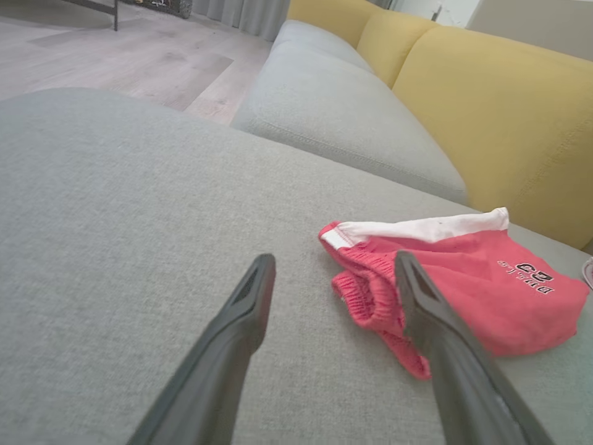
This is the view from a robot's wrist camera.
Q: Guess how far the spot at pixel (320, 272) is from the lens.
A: 9.4 in
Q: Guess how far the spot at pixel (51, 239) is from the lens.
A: 8.0 in
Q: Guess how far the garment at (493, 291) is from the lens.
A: 8.1 in
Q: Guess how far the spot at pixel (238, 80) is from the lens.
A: 74.5 in
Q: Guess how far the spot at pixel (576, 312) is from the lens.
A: 9.3 in
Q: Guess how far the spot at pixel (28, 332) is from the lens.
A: 6.3 in
